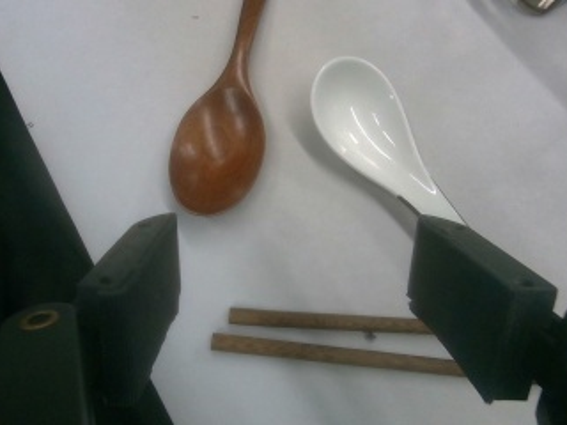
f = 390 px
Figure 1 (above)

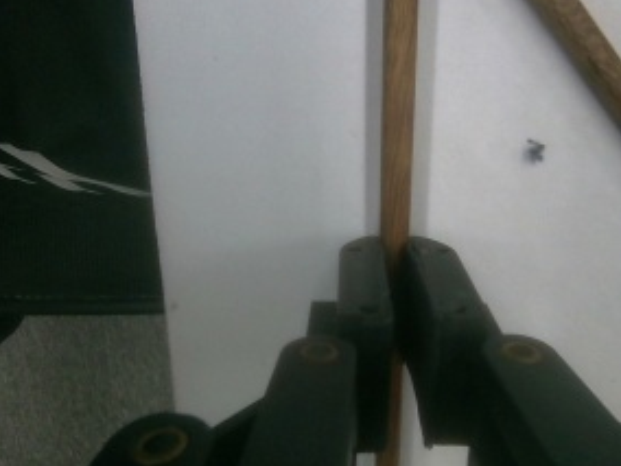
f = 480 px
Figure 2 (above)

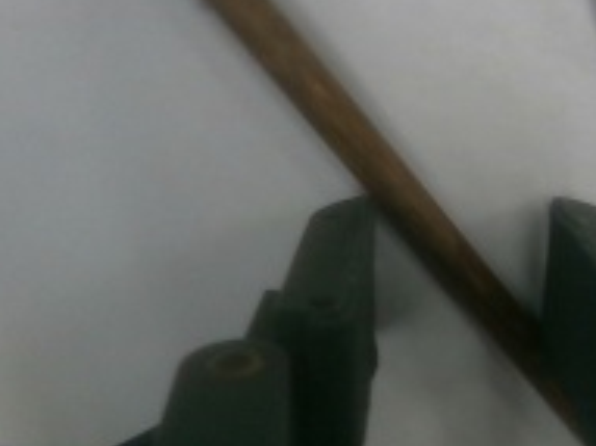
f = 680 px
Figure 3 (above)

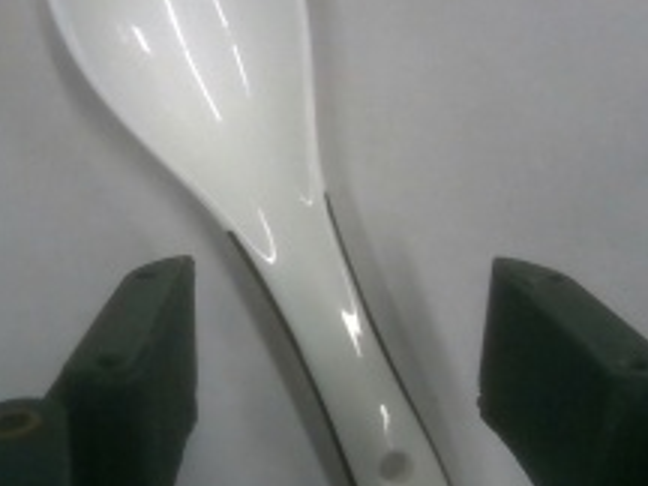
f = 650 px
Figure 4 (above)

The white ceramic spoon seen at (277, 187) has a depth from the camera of 4.5 in.
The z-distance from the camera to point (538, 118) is 5.3 in.
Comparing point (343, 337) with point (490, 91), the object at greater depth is point (490, 91).
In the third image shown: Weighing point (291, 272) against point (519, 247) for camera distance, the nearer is point (291, 272).
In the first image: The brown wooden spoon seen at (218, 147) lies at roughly 6.5 in from the camera.
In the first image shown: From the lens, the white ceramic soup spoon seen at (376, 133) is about 7.0 in away.
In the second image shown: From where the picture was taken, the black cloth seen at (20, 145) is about 7.5 in away.
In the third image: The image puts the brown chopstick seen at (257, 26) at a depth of 4.0 in.
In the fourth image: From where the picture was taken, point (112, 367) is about 2.6 in away.
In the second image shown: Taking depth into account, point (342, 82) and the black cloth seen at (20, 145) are 5.7 in apart.
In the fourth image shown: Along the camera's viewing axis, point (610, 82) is 5.4 in out.
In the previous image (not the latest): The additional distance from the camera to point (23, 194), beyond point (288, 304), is 1.7 in.
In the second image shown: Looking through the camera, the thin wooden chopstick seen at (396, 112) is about 4.1 in away.
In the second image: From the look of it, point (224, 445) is 2.4 in from the camera.
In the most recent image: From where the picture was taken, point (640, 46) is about 5.4 in away.
